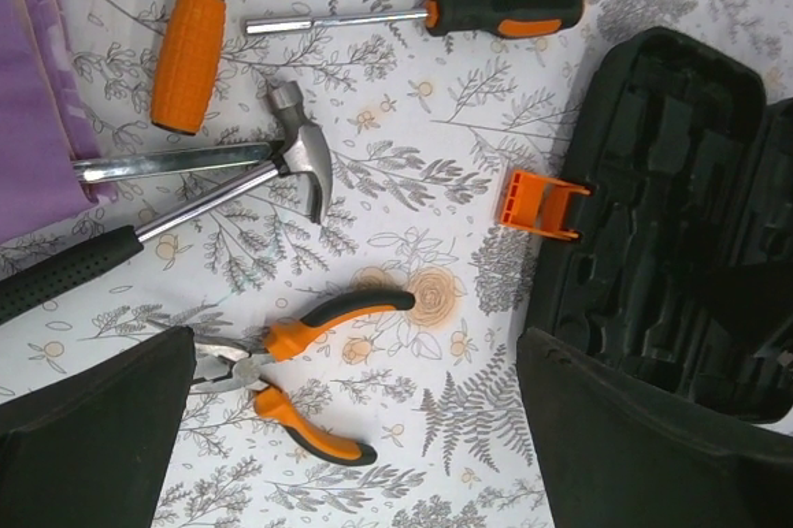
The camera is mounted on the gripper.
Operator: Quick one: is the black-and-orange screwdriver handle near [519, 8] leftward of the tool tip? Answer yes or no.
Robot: no
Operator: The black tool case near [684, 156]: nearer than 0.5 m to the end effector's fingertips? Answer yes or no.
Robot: yes
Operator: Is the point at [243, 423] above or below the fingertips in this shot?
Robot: below
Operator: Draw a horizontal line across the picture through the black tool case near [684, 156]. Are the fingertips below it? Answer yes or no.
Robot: yes
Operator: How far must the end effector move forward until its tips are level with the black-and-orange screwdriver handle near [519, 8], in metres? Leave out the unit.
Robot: 0.219
